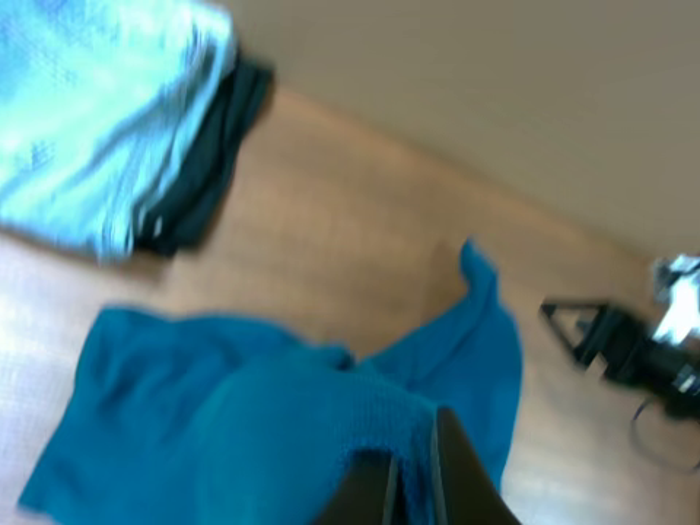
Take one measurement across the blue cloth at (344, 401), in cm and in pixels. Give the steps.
Real size ≈ 44.9 cm
Endpoints: (41, 457), (521, 369)
Size in the image = √((521 - 41)² + (457 - 369)²) = 488 px
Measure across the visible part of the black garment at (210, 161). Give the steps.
Real size ≈ 4.9 cm
Endpoints: (189, 150), (232, 174)
Size in the image = √((232 - 189)² + (174 - 150)²) = 49 px
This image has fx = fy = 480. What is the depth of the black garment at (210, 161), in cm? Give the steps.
Depth = focal length · real size / size in the image = 480 · 4.9 / 49 = 48.0 cm
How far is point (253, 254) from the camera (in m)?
0.49
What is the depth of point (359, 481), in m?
0.07
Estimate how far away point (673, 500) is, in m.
0.60
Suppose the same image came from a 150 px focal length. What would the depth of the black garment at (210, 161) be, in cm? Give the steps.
Depth = focal length · real size / size in the image = 150 · 4.9 / 49 = 15.0 cm
